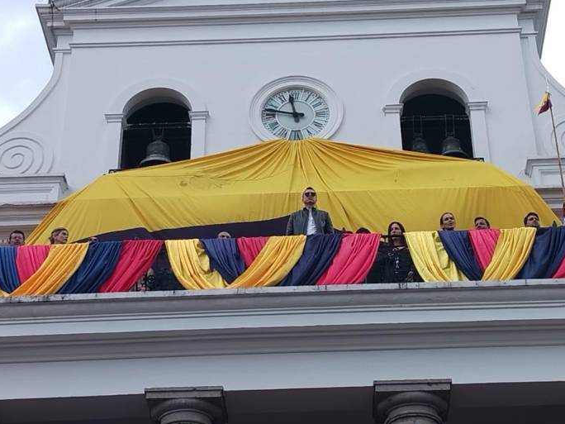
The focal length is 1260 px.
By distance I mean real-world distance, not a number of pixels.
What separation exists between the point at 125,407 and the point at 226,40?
9071 mm

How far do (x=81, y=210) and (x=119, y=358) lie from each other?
4155mm

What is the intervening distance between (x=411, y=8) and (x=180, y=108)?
4.63m

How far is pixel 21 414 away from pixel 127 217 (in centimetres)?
432

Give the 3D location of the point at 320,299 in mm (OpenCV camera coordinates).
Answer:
(475, 1106, 15946)

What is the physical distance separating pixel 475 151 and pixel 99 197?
21.1 ft

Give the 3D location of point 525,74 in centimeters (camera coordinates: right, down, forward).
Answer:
(433, -244, 2242)

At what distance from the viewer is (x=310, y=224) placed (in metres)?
17.5

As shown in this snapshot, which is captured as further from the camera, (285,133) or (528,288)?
(285,133)

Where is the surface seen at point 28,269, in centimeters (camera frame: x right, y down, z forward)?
(-339, 77, 1687)

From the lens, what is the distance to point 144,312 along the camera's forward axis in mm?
16044

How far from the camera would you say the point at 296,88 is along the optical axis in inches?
889

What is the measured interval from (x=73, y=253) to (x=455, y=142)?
773cm

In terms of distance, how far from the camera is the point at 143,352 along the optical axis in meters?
16.0

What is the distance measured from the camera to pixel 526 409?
1725 centimetres

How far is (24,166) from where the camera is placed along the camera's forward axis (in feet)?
71.7

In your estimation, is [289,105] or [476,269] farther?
[289,105]

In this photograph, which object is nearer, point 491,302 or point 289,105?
point 491,302

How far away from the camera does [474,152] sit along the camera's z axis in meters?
21.5

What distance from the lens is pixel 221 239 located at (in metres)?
17.1

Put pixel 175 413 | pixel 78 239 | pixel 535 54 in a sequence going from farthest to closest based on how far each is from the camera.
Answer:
pixel 535 54, pixel 78 239, pixel 175 413

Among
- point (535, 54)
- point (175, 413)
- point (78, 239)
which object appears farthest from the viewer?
point (535, 54)

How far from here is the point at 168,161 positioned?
71.5 ft
